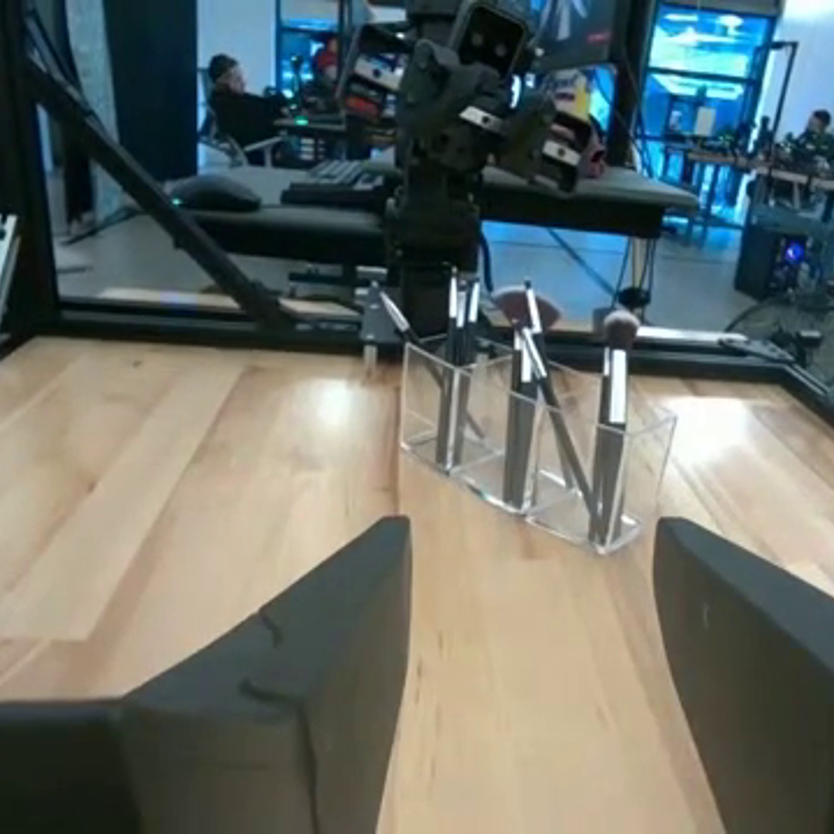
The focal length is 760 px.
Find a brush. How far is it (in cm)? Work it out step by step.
Location: (622, 325)
Opposite edges: (606, 546), (623, 310)
Span in the image = √((623 - 606)² + (546 - 310)²) = 237 px
True span ≈ 14.9 cm
Distance = focal length × true span / span in the image = 760 × 14.9 / 237 = 47.8 cm
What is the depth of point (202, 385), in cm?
62.1
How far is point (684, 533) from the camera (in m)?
0.098
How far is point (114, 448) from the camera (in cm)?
50.4
